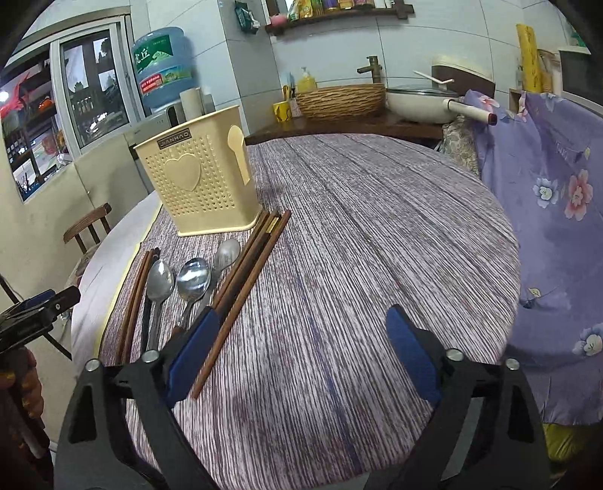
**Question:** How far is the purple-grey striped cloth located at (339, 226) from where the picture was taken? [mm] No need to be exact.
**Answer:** Roughly 268 mm.

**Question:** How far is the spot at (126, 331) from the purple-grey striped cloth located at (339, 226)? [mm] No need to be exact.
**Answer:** Roughly 276 mm.

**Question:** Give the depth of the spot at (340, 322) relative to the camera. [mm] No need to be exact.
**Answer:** Roughly 170 mm.

